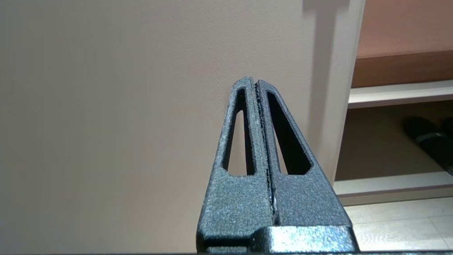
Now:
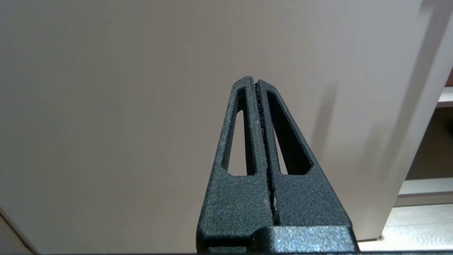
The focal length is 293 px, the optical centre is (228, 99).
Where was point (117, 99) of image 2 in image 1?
[21, 110]
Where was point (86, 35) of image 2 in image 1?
out of view
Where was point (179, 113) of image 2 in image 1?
[86, 122]
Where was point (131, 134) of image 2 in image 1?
[43, 144]
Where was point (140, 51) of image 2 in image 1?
[32, 64]
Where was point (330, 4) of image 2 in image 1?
[210, 12]
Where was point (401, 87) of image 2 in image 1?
[304, 90]
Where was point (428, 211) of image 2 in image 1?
[374, 210]
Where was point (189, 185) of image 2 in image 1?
[114, 191]
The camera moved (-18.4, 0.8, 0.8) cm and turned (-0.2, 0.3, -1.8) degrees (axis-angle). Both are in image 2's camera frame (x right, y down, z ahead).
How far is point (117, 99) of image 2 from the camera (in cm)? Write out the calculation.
Same point in image 1: (21, 110)
Lens distortion: small
Corrected for the turn = (21, 110) rotated by (0.2, -0.3, 1.8) degrees = (18, 102)
Disparity in x = 18 - 117 = -99 px
Pixels from centre = 18 - 228 = -210 px
Depth = (focal length * move right - pixels from centre * move ahead) / disparity = (293 * (-18.4) - (-210) * 0.8) / (-99) = (-5391.2 - (-168)) / (-99) = -5223.2 / (-99) = 52.8 cm
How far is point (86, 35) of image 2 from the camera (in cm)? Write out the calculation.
Same point in image 1: out of view, so can't triangulate
Depth ~ 45.1 cm
